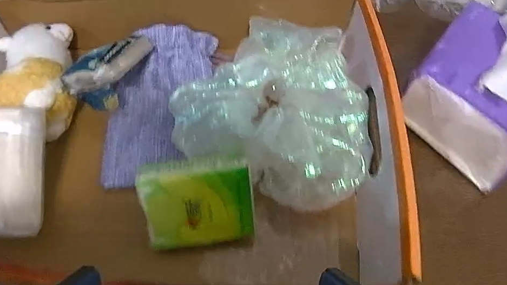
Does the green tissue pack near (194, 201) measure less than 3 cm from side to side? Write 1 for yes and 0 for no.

0

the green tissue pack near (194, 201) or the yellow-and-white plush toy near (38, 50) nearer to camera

the green tissue pack

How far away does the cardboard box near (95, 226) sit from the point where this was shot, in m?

0.269 m

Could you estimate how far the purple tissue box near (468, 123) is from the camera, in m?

0.237 m

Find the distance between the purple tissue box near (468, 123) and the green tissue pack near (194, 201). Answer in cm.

19.5 cm

